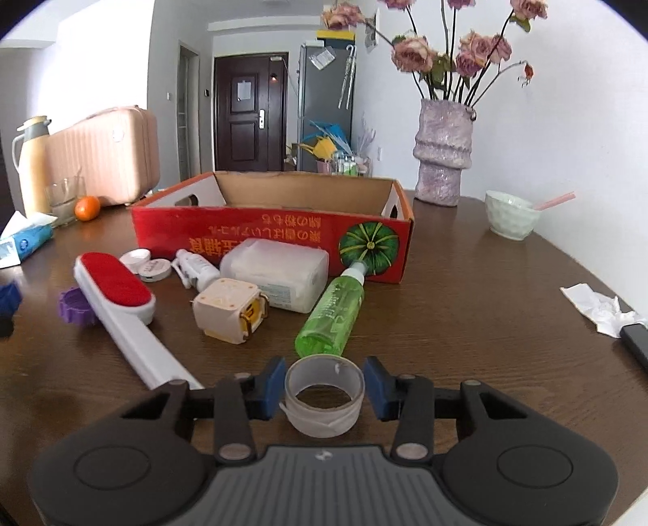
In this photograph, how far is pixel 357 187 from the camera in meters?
0.482

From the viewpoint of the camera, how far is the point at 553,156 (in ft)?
1.500

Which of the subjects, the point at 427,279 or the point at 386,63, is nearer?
the point at 427,279

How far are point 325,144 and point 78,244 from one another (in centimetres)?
253.3

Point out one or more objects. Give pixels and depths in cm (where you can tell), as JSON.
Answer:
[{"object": "purple cap", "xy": [75, 308], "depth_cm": 20.4}, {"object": "purple vase", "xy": [444, 158], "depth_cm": 56.8}, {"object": "pale green bowl", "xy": [510, 219], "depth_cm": 45.1}, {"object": "lint brush", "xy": [122, 308], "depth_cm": 20.0}, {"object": "red cardboard box", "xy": [278, 235], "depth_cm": 30.0}, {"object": "clear plastic box", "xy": [280, 279]}]

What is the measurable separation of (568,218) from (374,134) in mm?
1875

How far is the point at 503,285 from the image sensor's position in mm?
326

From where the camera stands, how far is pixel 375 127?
1957 millimetres

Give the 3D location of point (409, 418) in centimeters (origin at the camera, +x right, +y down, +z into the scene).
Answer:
(2.1, 3.2, 7.0)

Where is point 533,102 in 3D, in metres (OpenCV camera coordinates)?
(0.486, -0.446, 0.472)

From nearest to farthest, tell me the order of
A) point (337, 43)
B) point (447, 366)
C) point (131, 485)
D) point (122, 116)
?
point (131, 485) → point (447, 366) → point (122, 116) → point (337, 43)

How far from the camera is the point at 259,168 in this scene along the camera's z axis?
4.563 meters

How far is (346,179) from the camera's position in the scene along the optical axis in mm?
479

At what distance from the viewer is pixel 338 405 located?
0.573ft

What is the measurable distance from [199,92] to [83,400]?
4.639m

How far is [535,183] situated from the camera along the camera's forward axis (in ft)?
1.755

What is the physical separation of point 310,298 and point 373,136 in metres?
2.138

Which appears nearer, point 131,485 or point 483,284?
point 131,485
